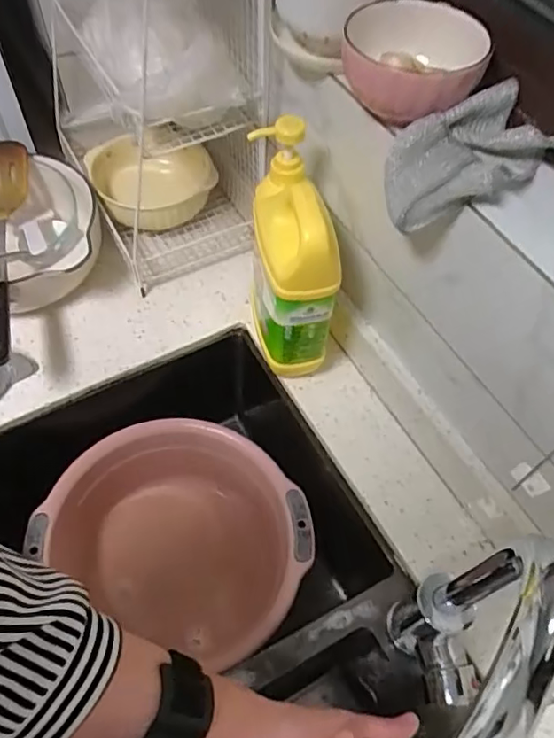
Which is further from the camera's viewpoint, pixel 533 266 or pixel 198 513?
pixel 198 513

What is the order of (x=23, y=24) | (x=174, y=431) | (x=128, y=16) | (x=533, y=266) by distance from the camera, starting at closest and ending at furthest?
(x=533, y=266), (x=128, y=16), (x=174, y=431), (x=23, y=24)

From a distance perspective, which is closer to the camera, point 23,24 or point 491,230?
point 491,230

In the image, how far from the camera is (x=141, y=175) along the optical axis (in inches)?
32.91

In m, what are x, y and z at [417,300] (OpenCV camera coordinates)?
(0.131, -0.063, 0.551)

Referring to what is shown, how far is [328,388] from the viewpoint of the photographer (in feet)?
2.232

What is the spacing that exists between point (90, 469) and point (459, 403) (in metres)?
0.464

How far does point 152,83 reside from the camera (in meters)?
0.568

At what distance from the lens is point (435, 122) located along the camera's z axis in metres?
0.458

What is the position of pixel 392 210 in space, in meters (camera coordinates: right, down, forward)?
(0.092, -0.127, 0.475)

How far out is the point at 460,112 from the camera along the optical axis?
0.468 metres

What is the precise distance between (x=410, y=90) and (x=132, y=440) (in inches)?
19.91

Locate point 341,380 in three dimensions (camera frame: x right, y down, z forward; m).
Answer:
(0.076, 0.014, 0.685)

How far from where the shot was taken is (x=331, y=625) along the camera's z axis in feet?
1.816

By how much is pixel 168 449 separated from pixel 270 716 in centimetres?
44.5

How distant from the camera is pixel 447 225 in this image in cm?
48.1

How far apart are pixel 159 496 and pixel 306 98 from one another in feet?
1.749

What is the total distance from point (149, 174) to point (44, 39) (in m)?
0.237

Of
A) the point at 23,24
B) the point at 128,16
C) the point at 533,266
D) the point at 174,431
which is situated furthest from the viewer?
the point at 23,24

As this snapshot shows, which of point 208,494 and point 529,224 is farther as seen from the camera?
point 208,494

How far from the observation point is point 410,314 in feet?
1.893

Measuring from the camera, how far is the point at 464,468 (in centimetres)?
57.9

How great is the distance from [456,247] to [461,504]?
0.854 ft
